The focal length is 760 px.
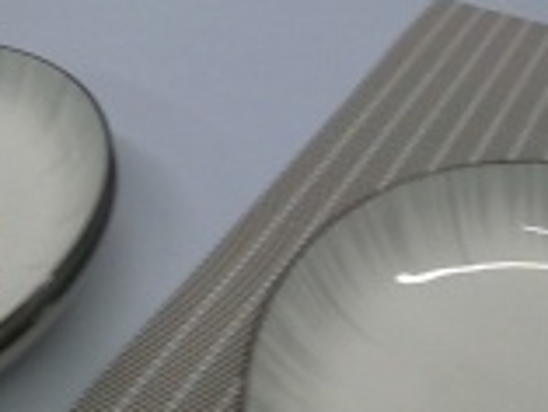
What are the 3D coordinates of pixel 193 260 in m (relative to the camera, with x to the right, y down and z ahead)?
(-0.028, 0.018, 0.269)

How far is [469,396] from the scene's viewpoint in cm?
22.6

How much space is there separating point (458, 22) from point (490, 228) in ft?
0.51

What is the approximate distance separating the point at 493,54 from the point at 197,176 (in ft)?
0.53

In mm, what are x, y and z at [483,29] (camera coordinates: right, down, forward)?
(106, -89, 375)

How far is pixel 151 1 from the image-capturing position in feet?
1.32

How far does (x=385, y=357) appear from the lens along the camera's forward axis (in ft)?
0.76

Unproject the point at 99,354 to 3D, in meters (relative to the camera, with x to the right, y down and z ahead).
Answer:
(-0.054, 0.046, 0.241)

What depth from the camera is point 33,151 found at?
282mm

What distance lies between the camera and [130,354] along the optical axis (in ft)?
0.79

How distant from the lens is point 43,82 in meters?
0.28

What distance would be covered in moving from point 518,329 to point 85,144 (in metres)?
0.15

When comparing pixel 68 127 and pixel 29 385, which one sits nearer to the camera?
pixel 29 385

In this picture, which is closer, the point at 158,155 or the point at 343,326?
the point at 343,326

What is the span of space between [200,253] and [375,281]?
64mm

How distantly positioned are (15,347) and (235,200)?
10.4 cm

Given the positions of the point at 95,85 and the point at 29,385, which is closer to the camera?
the point at 29,385

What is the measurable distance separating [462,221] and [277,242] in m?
0.07

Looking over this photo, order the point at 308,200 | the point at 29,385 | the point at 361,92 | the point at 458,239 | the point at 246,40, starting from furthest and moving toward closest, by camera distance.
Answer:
the point at 246,40, the point at 361,92, the point at 308,200, the point at 458,239, the point at 29,385

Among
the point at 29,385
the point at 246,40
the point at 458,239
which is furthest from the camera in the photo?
the point at 246,40

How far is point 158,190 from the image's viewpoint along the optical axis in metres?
0.29

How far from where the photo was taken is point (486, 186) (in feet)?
0.87

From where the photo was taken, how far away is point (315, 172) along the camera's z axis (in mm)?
300
